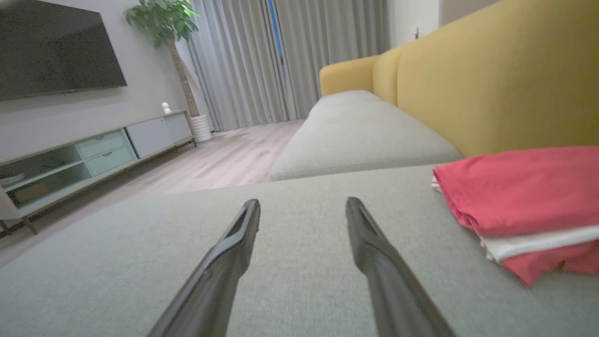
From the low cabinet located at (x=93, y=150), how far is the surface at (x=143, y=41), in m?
1.76
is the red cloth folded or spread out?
The red cloth is folded.
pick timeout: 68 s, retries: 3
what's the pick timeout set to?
The pick timeout is 68 s.
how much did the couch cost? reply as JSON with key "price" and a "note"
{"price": null, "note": "can't tell the price from a photo"}
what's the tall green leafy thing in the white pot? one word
Plant
